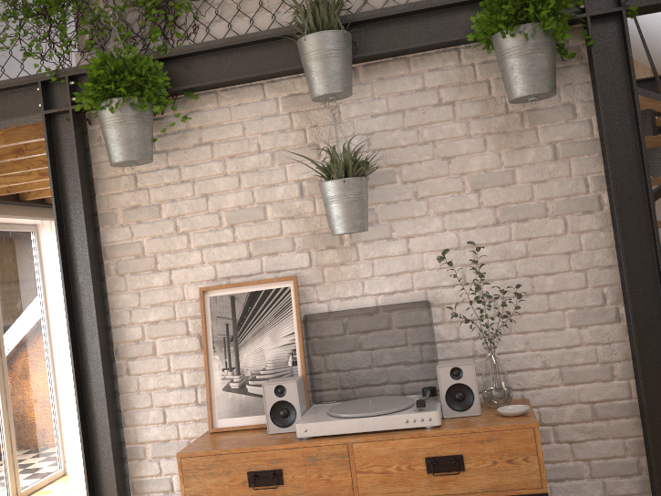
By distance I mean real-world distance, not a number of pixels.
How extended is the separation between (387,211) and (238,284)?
671mm

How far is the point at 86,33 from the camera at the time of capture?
337cm

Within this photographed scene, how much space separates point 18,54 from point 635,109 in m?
3.78

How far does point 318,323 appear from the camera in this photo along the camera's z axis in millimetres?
3261

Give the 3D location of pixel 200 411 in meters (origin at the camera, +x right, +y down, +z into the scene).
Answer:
(-0.54, 0.68, 3.35)

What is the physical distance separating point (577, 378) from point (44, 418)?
5.24 m

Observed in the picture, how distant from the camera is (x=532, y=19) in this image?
285 cm

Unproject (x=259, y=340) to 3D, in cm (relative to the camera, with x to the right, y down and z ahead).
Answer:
(-29, 37, 323)

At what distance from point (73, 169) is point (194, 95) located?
62 cm

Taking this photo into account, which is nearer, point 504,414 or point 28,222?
point 504,414

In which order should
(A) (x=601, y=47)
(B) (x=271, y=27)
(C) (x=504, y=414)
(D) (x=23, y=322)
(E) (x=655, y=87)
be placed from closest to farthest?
(C) (x=504, y=414) → (A) (x=601, y=47) → (B) (x=271, y=27) → (E) (x=655, y=87) → (D) (x=23, y=322)

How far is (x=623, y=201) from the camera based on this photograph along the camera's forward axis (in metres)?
3.04

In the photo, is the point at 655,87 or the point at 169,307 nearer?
the point at 169,307

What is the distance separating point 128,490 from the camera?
134 inches

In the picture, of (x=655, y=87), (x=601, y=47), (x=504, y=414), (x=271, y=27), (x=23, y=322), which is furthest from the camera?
(x=23, y=322)

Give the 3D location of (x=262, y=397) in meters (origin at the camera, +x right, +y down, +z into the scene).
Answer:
(-0.27, 0.59, 3.19)

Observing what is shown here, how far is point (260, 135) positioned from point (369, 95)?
1.56 ft

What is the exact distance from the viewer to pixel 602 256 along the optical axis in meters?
3.09

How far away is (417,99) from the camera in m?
3.20

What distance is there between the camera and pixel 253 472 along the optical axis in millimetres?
2840

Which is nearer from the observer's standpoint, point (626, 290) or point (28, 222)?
point (626, 290)

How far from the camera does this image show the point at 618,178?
3044 mm

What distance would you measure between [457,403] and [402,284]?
20.8 inches
